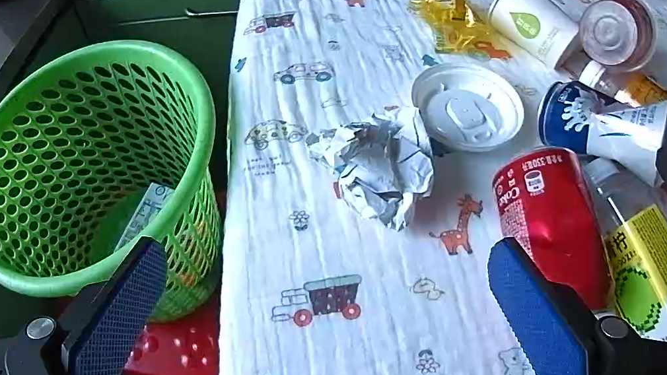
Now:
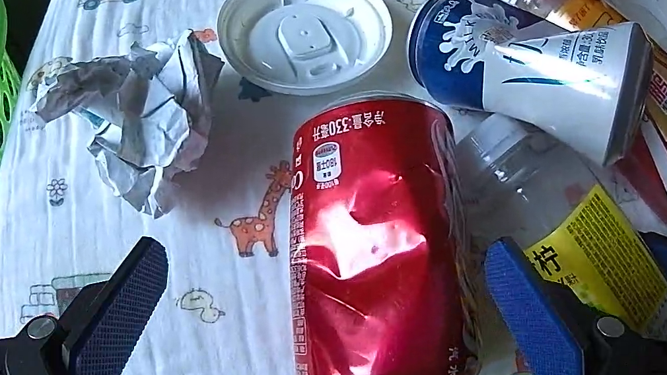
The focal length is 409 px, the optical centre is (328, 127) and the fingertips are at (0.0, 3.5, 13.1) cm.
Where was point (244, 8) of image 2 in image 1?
[421, 91]
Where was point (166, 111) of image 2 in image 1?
[416, 158]
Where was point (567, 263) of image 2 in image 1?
[631, 244]
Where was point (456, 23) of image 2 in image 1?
[572, 102]
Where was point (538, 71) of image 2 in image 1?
[619, 129]
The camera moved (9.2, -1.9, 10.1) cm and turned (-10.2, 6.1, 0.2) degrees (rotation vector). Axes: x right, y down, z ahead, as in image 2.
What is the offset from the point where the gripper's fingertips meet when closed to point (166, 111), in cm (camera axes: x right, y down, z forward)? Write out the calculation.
In image 1: (416, 158)
Lens distortion: small
With the camera's turn undone = (416, 158) rotated by (10.2, -6.1, -0.2) degrees = (371, 85)
Parallax in x = 371 - 166 = 205 px
Pixels from centre = 371 - 328 = 43 px
Depth = (focal length * move right - pixels from centre * move ahead) / parallax = (409 * 9.2 - 43 * 10.1) / 205 = (3762.8 - 434.3) / 205 = 3328.5 / 205 = 16.2 cm
Right of the camera: about -6.8 cm
Down from the camera: about -0.7 cm
Offset = (right, down, depth) - fingertips = (-6.8, -0.7, 16.2) - (0.0, 3.5, 13.1) = (-6.8, -4.2, 3.1) cm
Between the fingers? no
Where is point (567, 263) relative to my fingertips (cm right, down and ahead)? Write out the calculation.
In image 1: (631, 244)
Lens distortion: too large to triangulate
Depth: about 12.5 cm
Right of the camera: about 8.8 cm
Down from the camera: about 5.0 cm
Offset = (right, down, depth) - fingertips = (8.8, 5.0, 12.5) - (0.0, 3.5, 13.1) = (8.8, 1.5, -0.6) cm
Between the fingers? no
